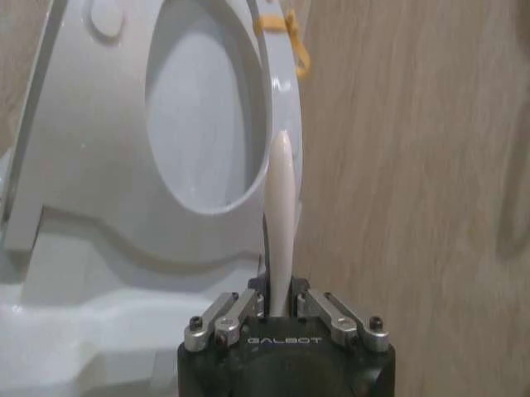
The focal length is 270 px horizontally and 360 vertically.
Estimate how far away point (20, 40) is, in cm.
50.2
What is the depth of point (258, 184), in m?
0.43
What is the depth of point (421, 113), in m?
0.66
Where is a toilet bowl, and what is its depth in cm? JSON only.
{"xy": [159, 101], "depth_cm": 40.8}
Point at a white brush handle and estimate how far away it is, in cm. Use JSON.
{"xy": [280, 190], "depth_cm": 17.4}
